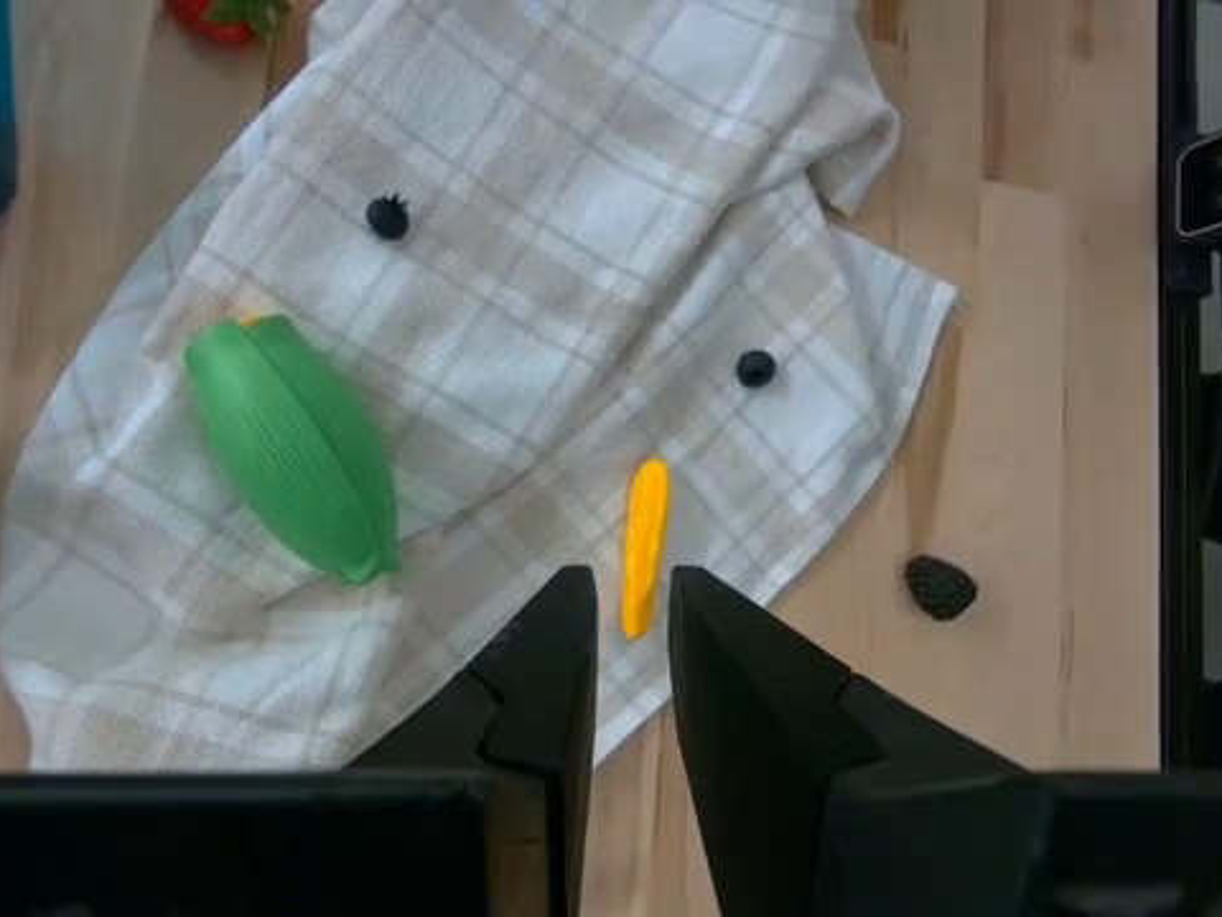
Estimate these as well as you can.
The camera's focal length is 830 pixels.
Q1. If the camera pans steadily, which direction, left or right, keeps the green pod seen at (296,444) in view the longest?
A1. Left.

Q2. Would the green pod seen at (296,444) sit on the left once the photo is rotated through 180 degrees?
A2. No.

